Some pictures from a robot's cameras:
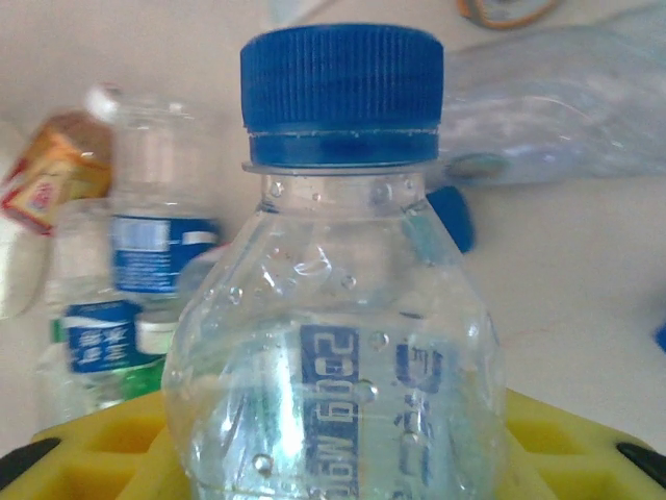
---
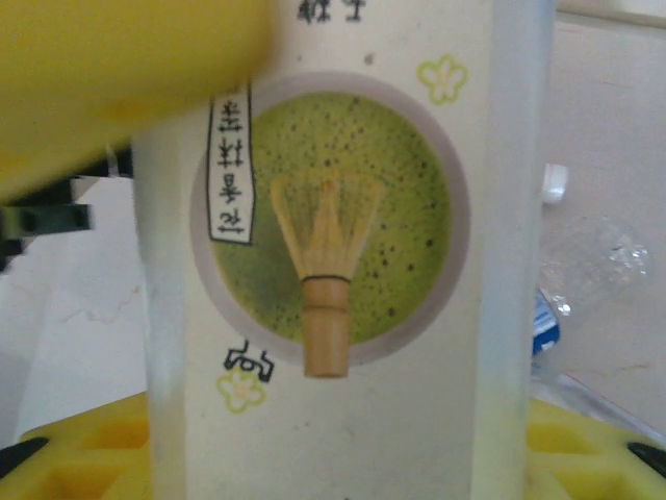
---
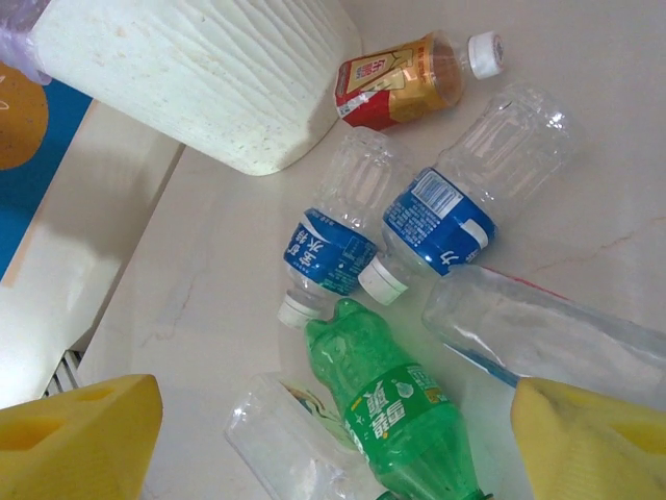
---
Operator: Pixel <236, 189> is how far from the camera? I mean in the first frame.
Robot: 27.6 cm.
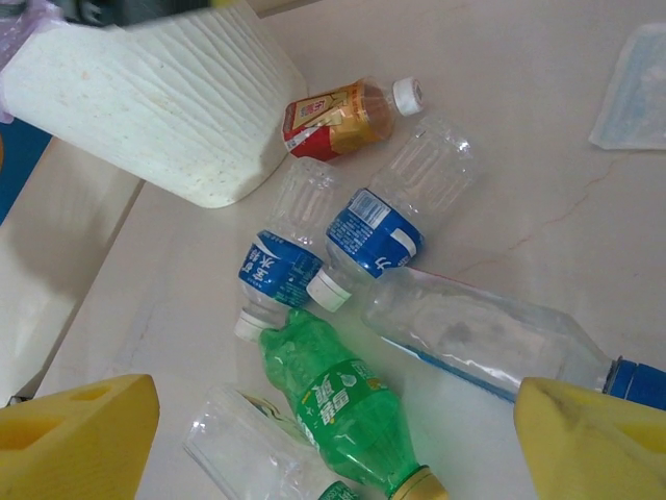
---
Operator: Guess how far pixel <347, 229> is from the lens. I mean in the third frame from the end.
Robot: 5.3 cm.
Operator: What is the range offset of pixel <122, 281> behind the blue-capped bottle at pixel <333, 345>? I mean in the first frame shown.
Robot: 18.1 cm.
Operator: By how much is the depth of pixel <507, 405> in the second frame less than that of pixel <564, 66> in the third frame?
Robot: 23.6 cm.
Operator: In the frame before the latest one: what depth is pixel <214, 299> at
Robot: 46.0 cm.
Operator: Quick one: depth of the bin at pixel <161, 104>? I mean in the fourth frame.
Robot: 36.2 cm.
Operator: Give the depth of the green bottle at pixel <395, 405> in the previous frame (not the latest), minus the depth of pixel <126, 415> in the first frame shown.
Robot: 15.1 cm.
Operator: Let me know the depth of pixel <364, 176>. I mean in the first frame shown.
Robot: 6.6 cm.
